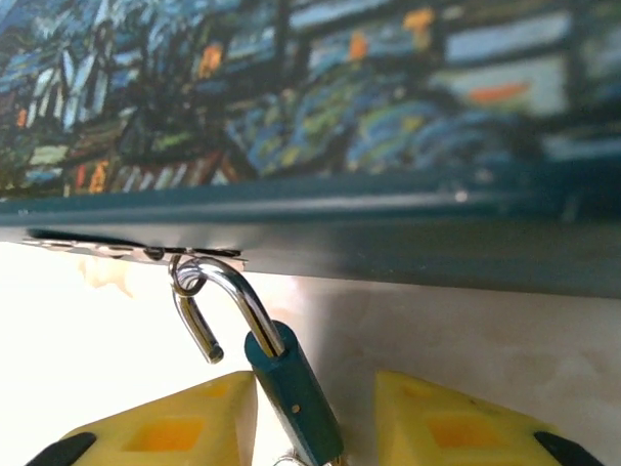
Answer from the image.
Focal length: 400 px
Depth reading at the spot at <195, 67>?
A. 38mm B. 56mm
A. 38mm
I'm wondering how far the spot at <583, 433> is from the spot at <245, 309>.
A. 36mm B. 19mm C. 68mm
C. 68mm
From where this photo was taken, how far away is the spot at <583, 433>?
A. 455mm B. 74mm C. 136mm D. 249mm
B. 74mm
Depth estimate for the spot at <568, 406>, please.
A. 36mm B. 76mm C. 111mm D. 53mm
B. 76mm
What is the distance between the camera and the spot at <261, 379>?
A. 83mm B. 171mm
A. 83mm
camera to the spot at <450, 428> distance pls
A. 30mm B. 71mm C. 46mm
B. 71mm
